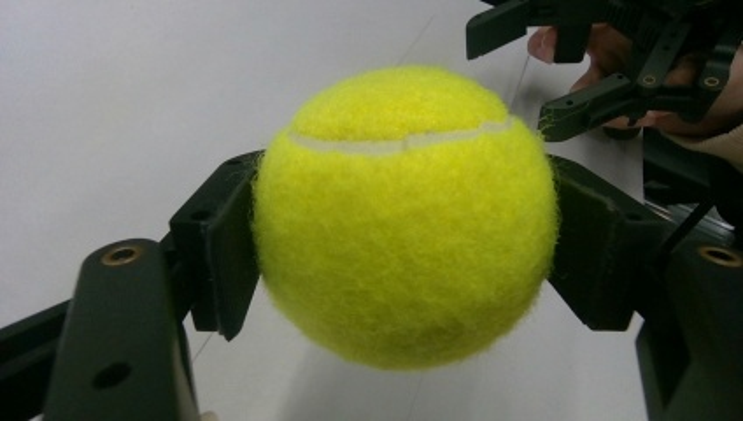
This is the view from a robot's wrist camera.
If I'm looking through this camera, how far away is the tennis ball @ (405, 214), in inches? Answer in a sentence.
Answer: Along the camera's viewing axis, the tennis ball @ (405, 214) is 3 in out.
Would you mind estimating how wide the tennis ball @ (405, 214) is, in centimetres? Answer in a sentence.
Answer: The tennis ball @ (405, 214) has a width of 6 cm.
